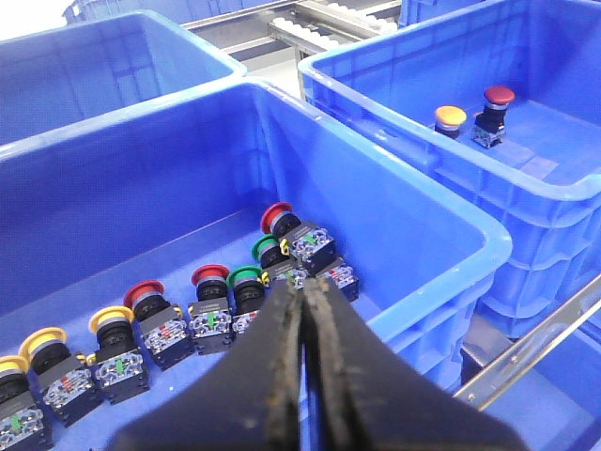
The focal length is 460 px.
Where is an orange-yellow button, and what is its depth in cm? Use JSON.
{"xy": [452, 116], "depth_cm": 56.9}
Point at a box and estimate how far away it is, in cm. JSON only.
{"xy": [157, 192], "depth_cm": 47.6}
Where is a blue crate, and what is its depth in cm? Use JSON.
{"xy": [382, 85], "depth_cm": 58.5}
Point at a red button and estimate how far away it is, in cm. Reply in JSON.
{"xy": [498, 94], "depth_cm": 61.2}
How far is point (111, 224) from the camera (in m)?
0.463
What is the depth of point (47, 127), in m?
0.679
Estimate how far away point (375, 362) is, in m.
0.079
